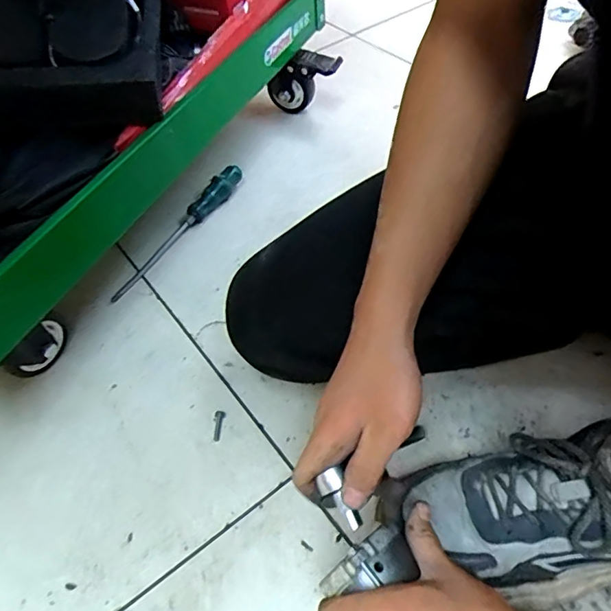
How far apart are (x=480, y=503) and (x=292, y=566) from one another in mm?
157

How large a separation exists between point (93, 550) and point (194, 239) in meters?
0.366

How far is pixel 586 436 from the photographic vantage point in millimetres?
351

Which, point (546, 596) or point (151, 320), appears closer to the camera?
point (546, 596)

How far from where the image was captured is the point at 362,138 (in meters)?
0.758

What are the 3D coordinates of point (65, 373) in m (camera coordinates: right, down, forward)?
(-0.244, 0.069, 0.495)

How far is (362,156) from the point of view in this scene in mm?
724

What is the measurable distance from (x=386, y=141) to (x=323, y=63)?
0.147 metres

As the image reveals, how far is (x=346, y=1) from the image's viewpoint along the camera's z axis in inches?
57.72

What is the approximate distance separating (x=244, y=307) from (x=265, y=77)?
375 millimetres

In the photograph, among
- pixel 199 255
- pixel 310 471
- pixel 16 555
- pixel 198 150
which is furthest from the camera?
pixel 199 255

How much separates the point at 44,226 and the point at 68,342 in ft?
0.535

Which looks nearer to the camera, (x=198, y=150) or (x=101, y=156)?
(x=101, y=156)

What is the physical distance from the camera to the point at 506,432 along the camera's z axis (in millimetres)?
451

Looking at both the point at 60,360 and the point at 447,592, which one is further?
the point at 60,360

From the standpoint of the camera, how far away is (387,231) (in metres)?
0.337

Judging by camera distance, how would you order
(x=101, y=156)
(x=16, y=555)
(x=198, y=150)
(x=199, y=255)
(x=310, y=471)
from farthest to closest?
1. (x=199, y=255)
2. (x=198, y=150)
3. (x=101, y=156)
4. (x=16, y=555)
5. (x=310, y=471)

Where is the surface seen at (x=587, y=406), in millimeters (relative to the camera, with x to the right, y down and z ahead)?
(266, 95, 459)

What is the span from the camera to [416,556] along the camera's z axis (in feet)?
1.044

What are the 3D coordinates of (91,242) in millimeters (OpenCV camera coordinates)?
(-190, -56, 434)

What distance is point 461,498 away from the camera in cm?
36.5

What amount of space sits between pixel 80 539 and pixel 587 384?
1.586 feet

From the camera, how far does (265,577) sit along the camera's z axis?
0.390m
